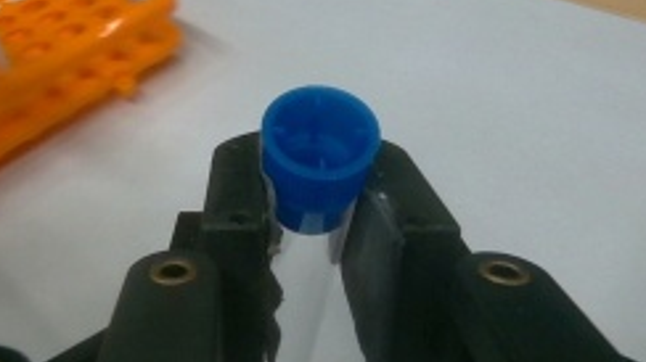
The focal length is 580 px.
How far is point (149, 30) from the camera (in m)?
0.346
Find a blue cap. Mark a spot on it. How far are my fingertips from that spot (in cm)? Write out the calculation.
Where the fingertips would meet: pixel (293, 196), depth ≈ 11.2 cm
Blue cap: pixel (321, 133), depth ≈ 8.0 cm
Ahead = object depth - fingertip depth = 8.0 - 11.2 = -3.2 cm
Right of the fingertips ≈ 0.1 cm
Down from the fingertips ≈ -1.1 cm
Total distance = √(ahead² + right² + down²) = √((-3.2)² + 0.1² + (-1.1)²) = 3.4 cm
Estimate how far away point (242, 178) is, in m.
0.078
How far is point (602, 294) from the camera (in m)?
0.222
